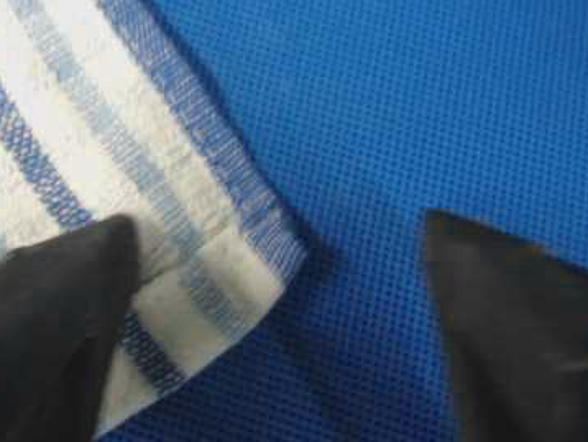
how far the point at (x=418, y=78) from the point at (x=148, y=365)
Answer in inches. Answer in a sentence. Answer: It comes to 2.4 inches.
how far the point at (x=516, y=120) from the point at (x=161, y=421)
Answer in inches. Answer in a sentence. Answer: It comes to 2.8 inches.
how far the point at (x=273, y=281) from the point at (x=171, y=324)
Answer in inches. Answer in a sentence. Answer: It comes to 0.7 inches.
